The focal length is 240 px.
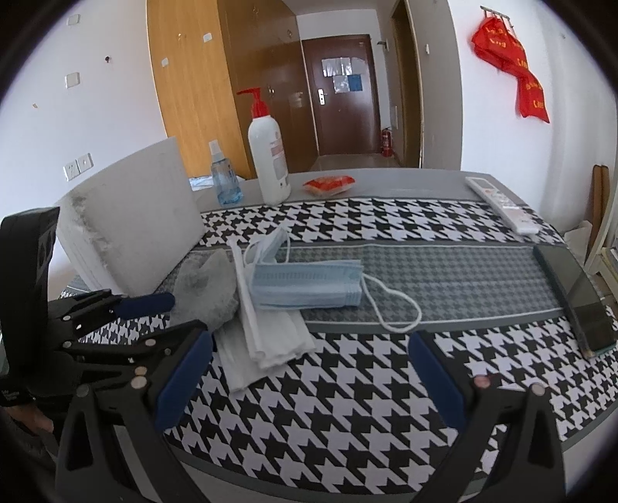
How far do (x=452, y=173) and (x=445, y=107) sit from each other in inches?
43.29

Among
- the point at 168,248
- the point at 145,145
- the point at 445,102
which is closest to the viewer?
the point at 168,248

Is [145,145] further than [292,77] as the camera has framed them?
No

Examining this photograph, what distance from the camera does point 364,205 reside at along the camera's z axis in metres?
0.336

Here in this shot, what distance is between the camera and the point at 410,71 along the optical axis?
171.5 centimetres

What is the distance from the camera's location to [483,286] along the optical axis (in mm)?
181

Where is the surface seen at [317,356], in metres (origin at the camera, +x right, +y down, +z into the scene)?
(0.006, 0.068, 0.162)

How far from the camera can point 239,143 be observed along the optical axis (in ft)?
4.262

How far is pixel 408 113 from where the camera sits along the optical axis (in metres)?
2.059

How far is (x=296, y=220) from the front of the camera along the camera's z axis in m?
0.329

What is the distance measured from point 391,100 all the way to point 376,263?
352.3 cm

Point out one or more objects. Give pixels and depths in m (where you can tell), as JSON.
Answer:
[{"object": "white masks", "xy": [270, 337], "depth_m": 0.166}, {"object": "grey cloth", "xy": [205, 290], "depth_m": 0.210}, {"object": "blue masks", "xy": [305, 286], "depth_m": 0.179}, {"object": "phone", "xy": [576, 302]}]

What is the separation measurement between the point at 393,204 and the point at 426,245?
0.111m

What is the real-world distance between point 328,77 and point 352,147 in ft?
4.062

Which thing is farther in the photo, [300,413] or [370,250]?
[370,250]

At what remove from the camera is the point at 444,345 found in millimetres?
147

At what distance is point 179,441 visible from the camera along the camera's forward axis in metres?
0.112

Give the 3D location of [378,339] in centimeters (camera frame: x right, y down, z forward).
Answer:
(5.1, 5.7, 16.5)
